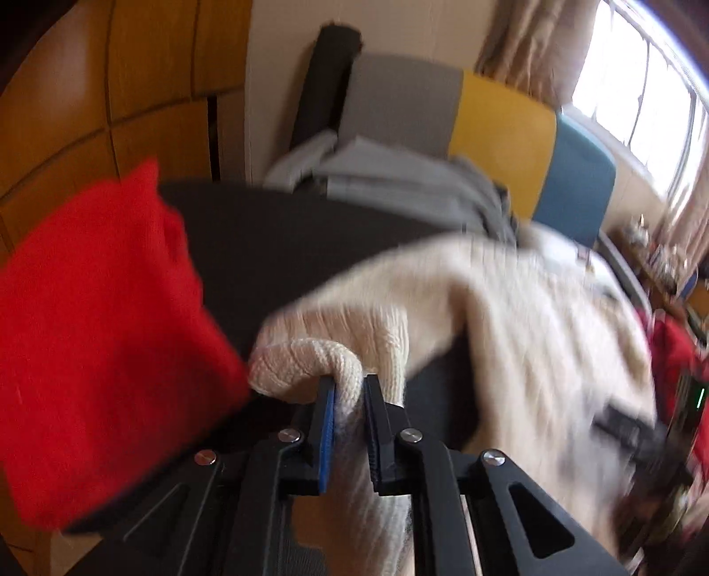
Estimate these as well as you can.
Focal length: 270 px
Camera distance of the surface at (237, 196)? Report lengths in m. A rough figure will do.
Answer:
0.40
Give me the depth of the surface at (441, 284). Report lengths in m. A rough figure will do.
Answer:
0.25
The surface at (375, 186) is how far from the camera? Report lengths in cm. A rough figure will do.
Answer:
60
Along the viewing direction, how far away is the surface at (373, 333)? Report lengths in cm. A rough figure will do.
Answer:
15
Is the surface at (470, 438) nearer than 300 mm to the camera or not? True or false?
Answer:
True.
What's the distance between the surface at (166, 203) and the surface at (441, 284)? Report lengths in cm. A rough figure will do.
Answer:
46
